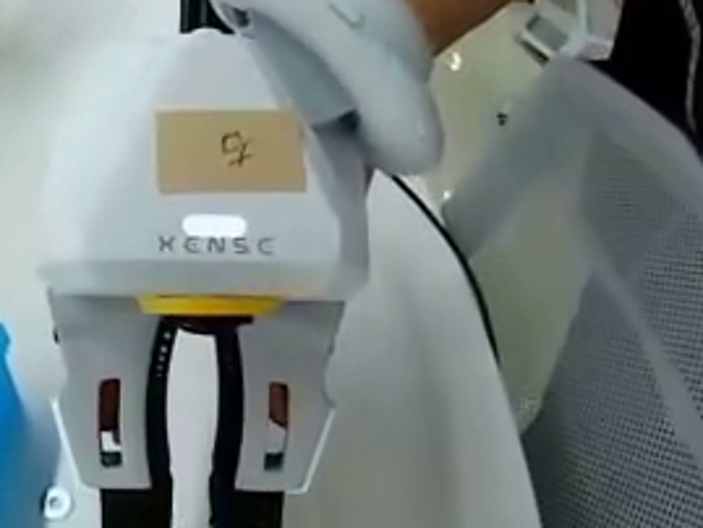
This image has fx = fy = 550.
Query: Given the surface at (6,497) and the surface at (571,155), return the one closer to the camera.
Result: the surface at (6,497)
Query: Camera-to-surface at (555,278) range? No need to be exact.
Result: 357 mm
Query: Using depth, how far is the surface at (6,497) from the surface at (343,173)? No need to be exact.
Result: 219 mm
